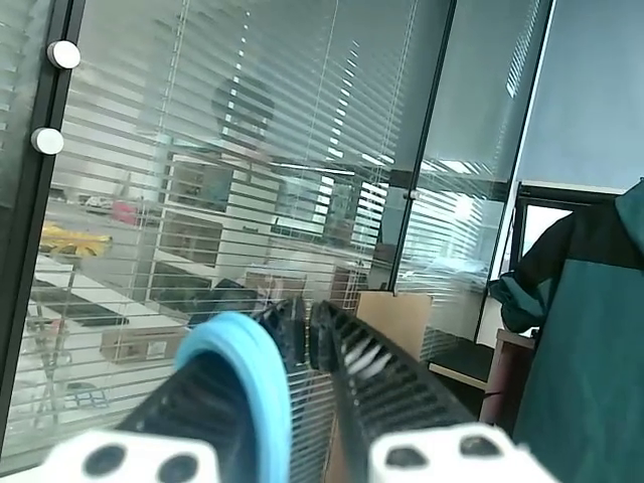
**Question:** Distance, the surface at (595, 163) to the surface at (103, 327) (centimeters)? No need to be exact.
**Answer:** About 220 centimeters

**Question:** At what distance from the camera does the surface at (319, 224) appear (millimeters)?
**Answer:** About 1152 millimeters

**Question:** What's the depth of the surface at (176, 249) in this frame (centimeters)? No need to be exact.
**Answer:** About 83 centimeters

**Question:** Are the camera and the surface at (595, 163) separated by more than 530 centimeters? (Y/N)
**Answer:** N

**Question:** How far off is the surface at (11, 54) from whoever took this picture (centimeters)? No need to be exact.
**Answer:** About 56 centimeters

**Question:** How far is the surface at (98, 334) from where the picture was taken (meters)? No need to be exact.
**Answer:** About 0.74 meters

